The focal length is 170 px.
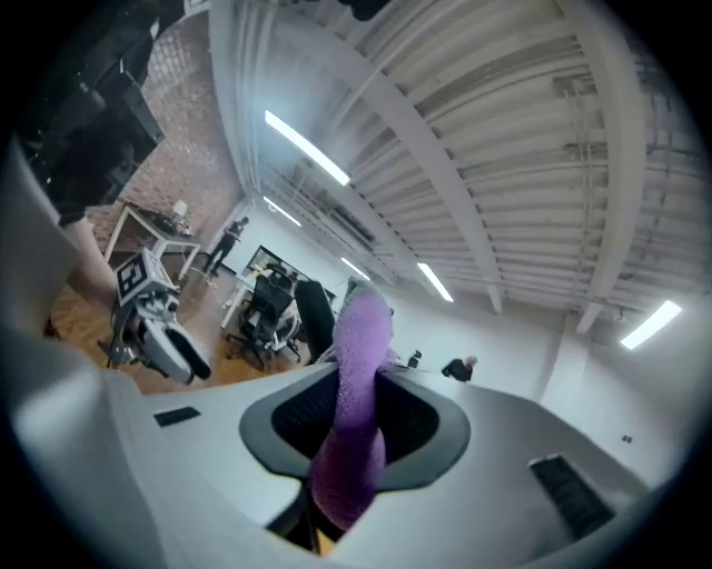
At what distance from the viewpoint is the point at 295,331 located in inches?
78.96

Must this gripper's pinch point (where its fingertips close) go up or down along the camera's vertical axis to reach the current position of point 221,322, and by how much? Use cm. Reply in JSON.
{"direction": "down", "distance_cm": 58.1}

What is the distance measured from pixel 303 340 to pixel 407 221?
2609mm

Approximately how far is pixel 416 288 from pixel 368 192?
9.993ft

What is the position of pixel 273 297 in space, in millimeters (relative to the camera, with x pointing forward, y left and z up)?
(1665, 907, -189)

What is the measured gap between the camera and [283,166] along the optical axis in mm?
2950

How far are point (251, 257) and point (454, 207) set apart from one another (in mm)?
5426

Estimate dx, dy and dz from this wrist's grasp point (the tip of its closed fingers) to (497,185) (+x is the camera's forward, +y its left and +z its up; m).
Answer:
(1.121, -1.386, 0.989)

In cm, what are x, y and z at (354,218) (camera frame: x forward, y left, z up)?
(349.5, 8.3, 133.2)

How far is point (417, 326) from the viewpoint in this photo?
12.905 ft

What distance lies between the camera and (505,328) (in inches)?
94.82

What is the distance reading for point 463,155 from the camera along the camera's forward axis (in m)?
1.212

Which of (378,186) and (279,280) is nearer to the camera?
(279,280)

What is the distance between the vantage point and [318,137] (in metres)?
1.918

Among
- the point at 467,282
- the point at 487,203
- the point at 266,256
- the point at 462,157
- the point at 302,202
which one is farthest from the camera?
the point at 266,256

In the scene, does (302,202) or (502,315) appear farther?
(302,202)

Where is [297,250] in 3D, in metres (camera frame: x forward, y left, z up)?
(5.158, 1.950, 0.938)

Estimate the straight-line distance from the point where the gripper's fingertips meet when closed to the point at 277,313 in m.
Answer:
1.808

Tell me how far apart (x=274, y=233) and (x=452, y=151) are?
5045 millimetres

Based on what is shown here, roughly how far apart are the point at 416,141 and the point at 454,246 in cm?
178.6

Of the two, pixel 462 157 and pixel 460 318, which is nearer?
pixel 462 157

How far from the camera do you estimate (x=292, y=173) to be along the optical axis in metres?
3.088

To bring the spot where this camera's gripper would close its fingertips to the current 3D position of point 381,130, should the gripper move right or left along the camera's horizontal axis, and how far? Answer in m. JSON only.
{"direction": "right", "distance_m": 0.257}

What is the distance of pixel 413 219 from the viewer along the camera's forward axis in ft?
8.224

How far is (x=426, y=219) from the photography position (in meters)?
2.336

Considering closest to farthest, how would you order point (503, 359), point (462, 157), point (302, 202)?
point (462, 157)
point (503, 359)
point (302, 202)

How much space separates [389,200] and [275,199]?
345.2cm
